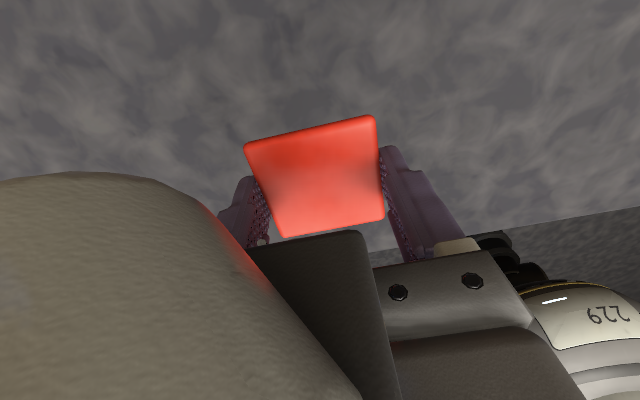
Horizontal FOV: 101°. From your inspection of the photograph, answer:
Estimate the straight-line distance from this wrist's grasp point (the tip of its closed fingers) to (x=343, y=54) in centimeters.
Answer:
16.5

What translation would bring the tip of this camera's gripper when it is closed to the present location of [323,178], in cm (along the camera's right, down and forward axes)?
(0.2, -0.1, -1.0)

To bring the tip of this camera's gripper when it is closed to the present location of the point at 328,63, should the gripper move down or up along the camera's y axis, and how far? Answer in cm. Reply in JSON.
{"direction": "up", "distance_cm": 12.3}

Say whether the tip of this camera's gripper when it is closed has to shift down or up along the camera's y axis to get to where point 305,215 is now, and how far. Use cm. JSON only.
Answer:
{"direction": "down", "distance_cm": 2.1}

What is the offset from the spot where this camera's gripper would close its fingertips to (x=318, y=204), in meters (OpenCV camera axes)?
(-0.001, 0.014, 0.001)

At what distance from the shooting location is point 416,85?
0.277 metres

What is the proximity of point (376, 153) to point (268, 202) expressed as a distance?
68 millimetres

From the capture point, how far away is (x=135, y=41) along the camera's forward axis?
0.246 meters

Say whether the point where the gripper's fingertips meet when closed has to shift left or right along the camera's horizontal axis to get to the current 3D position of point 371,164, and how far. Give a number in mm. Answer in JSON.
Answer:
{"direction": "right", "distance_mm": 27}

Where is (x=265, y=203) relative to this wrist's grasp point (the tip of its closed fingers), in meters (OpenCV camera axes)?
(-0.033, 0.013, 0.002)

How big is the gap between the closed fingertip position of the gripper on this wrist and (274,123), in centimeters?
16.6

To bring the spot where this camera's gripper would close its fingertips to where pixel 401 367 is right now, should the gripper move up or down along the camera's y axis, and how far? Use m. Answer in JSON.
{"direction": "down", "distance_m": 0.044}

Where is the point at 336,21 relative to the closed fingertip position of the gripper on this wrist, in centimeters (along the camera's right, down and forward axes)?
(1.5, -15.1, 8.4)

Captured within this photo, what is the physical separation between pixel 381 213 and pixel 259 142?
84 mm

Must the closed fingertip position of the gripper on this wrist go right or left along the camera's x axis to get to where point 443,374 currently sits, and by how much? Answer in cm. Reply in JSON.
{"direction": "right", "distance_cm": 2.3}

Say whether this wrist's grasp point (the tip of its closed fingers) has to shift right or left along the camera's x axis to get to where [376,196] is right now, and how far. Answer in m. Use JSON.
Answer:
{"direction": "right", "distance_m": 0.033}

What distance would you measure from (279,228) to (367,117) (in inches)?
3.40

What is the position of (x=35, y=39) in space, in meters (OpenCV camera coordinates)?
(-0.259, -0.146, 0.242)

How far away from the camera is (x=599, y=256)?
1.689 m

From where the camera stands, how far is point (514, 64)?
268 mm
